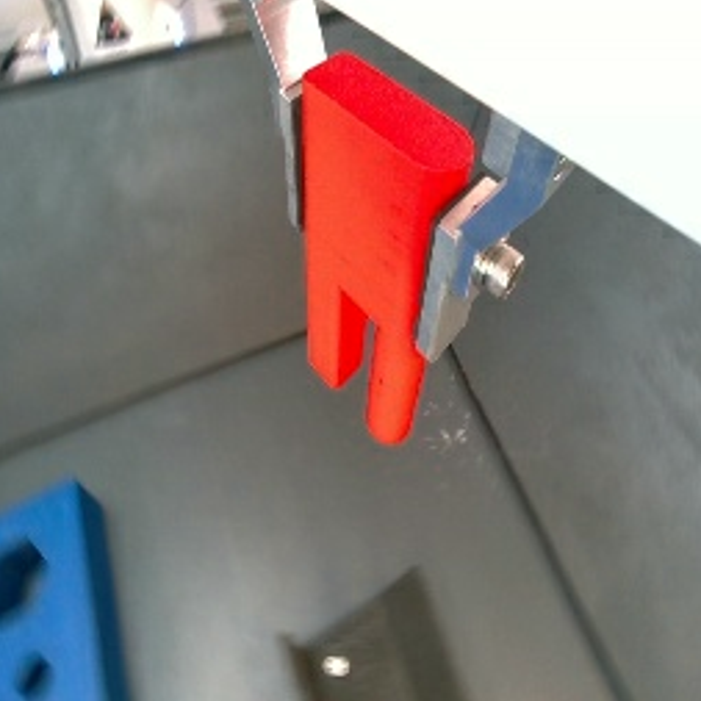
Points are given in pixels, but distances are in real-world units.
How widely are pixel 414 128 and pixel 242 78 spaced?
0.327m

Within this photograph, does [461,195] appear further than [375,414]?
No

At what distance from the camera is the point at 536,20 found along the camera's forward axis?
0.069m

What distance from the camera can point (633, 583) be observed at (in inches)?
12.88

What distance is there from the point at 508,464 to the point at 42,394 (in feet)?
1.384

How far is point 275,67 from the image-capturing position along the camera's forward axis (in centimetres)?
12.6

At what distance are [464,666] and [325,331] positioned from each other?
0.873 ft

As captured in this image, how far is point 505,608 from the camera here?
0.352 m

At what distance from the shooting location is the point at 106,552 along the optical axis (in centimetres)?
34.4

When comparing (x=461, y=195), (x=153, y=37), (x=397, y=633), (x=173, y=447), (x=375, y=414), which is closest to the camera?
(x=461, y=195)

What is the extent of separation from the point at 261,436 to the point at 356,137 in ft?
1.032

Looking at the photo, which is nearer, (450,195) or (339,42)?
(450,195)

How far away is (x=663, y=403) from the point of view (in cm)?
32.8

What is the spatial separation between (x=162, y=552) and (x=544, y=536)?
1.057ft

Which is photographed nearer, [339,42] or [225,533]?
[225,533]

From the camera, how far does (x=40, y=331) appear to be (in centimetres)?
36.7

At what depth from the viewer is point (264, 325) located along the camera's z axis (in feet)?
1.416

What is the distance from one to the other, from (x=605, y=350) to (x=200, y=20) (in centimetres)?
56.5

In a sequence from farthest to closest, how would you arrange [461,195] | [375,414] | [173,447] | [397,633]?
[173,447], [397,633], [375,414], [461,195]

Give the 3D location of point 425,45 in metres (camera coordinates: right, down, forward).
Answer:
(0.014, -0.044, 0.084)

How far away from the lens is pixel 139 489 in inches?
14.73

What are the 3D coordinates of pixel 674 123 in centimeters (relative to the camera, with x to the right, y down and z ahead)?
(4.6, -2.4, 6.2)

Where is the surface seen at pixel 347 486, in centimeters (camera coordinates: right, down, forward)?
(-0.3, 9.1, 38.7)
